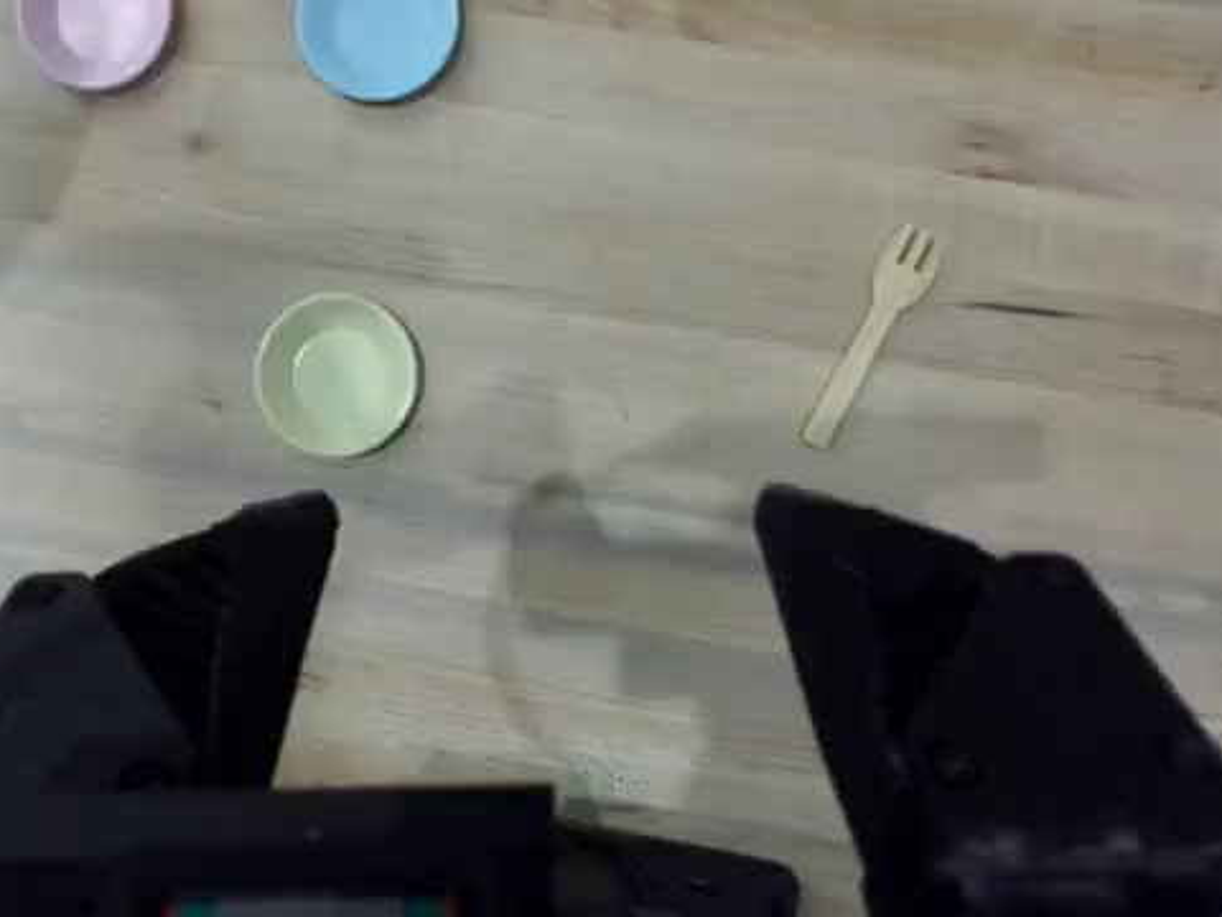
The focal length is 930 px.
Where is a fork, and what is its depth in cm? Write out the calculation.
Pixel: (871, 332)
Edges: (817, 447), (926, 228)
Span in the image = √((926 − 817)² + (447 − 228)²) = 245 px
Actual span ≈ 11.4 cm
Distance = focal length × actual span / span in the image = 930 × 11.4 / 245 = 43.3 cm
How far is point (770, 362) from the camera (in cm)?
44.1
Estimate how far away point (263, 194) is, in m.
0.46
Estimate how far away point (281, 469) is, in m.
0.46
